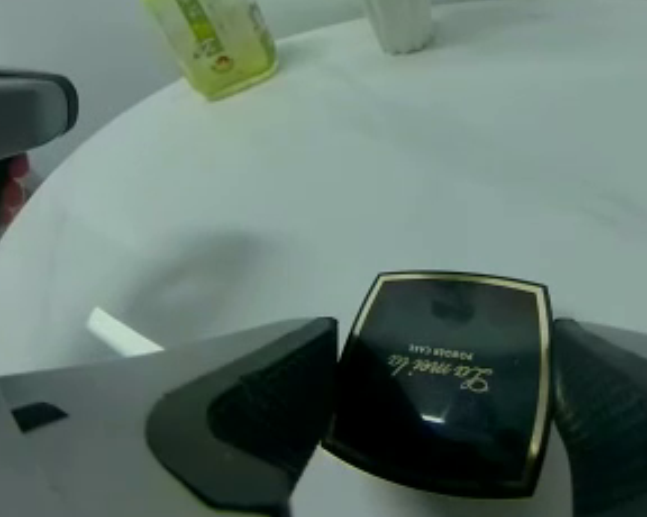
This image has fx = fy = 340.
> Compared with the black square powder compact near [445, 381], is the spot at [582, 48] closer to the camera?
1: Yes
2: No
2: No
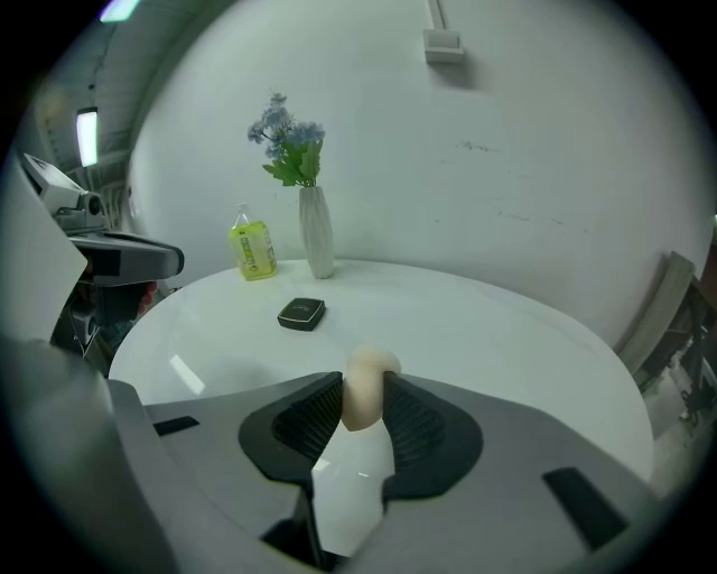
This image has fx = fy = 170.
> Compared with the spot at [226, 202], is the sponge near [365, 388] closer to the camera?
1: No
2: Yes
2: Yes
